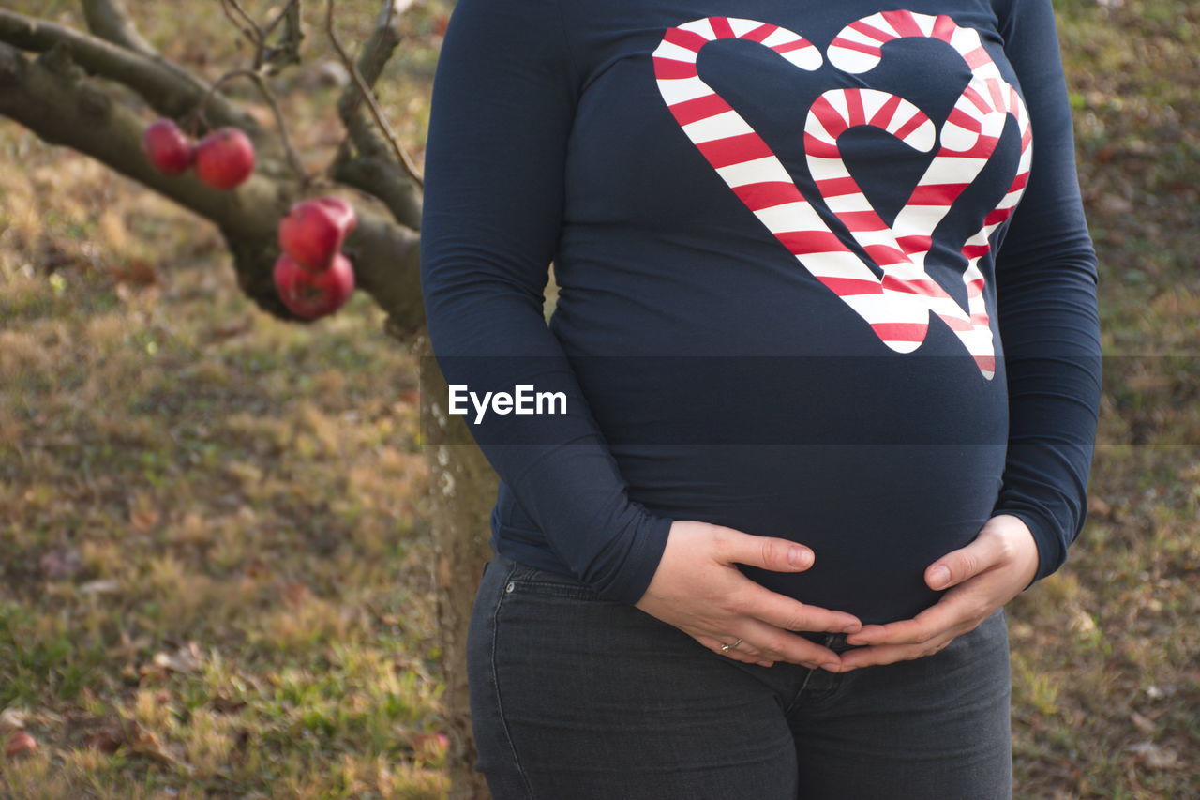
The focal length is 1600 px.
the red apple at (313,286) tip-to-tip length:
7 centimetres.
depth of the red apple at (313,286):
139 centimetres.
